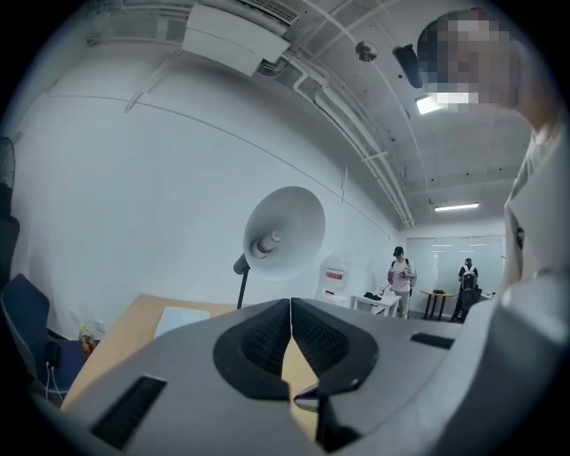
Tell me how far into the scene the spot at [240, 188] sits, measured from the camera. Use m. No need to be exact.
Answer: 1.04 m
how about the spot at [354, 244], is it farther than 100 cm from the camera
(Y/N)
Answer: Y
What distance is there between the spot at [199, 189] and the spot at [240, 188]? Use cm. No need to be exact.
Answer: 31 cm
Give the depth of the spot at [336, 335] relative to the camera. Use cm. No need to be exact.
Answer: 6 cm
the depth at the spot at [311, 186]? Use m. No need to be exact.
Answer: 1.50 m
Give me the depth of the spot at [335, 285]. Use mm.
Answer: 1385 mm
